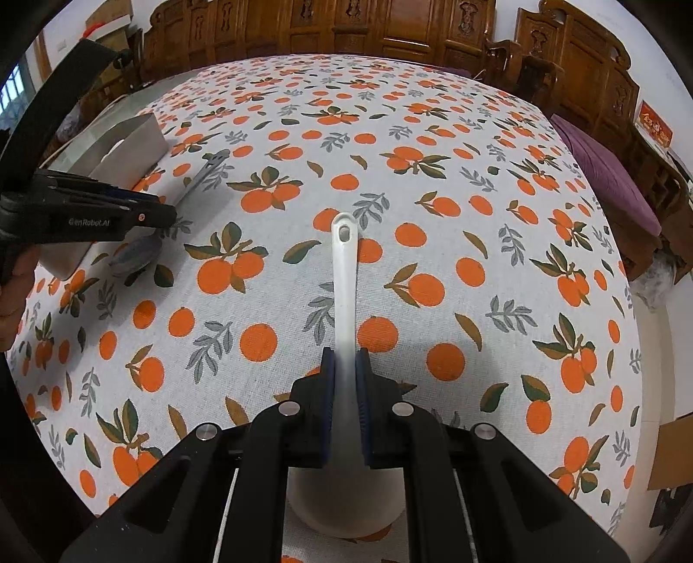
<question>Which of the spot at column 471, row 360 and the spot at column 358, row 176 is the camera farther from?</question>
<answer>The spot at column 358, row 176 is further away.</answer>
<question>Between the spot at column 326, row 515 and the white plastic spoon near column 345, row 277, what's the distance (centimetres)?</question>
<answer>Estimated: 12.6 cm.</answer>
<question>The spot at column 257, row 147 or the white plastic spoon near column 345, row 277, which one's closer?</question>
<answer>That would be the white plastic spoon near column 345, row 277.</answer>
